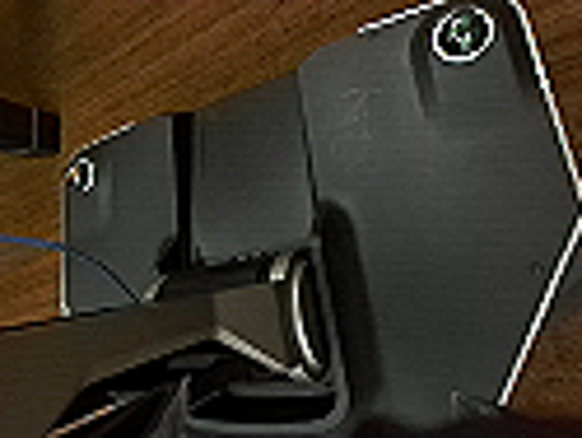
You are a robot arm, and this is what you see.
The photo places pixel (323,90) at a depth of 49 cm.
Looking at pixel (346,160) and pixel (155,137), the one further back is pixel (155,137).
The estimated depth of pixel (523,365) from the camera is 43 cm.
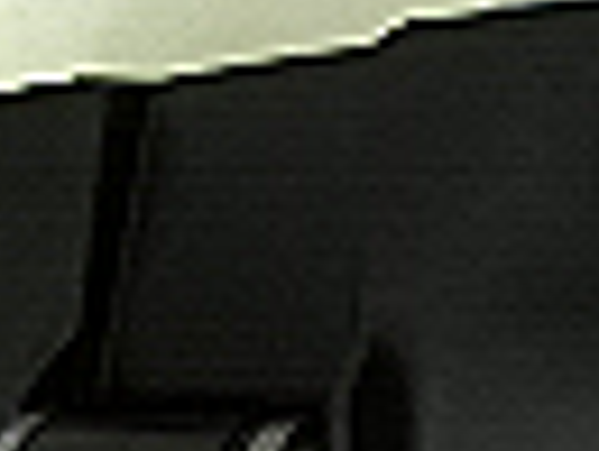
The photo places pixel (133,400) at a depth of 54 cm.
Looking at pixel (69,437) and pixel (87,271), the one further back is pixel (87,271).
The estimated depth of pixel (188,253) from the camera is 57 cm.
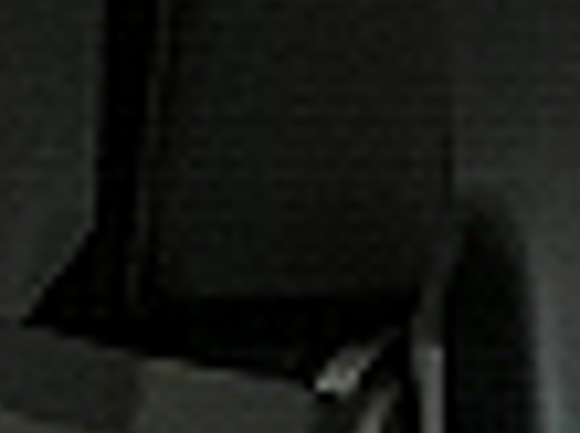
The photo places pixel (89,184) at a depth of 52 cm.
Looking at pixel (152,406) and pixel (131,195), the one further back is pixel (131,195).
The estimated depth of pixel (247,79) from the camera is 52 cm.
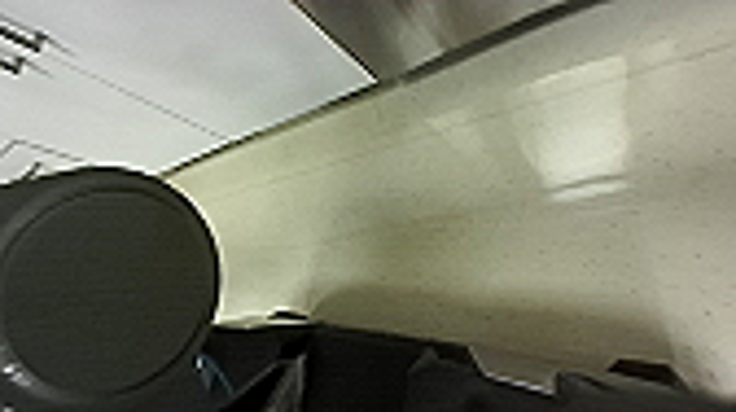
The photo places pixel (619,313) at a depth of 58 cm.
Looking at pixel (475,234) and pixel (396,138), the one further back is pixel (396,138).
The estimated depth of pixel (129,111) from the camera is 97 cm.
